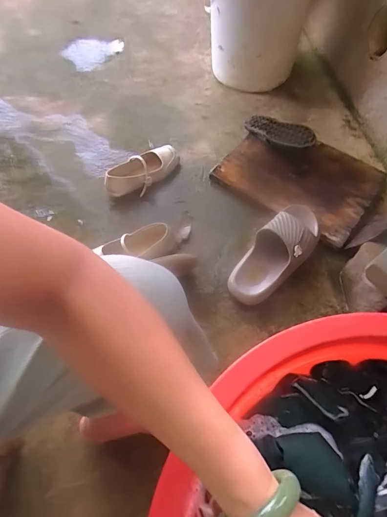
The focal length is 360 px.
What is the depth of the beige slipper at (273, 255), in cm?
77.0
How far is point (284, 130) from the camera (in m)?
0.910
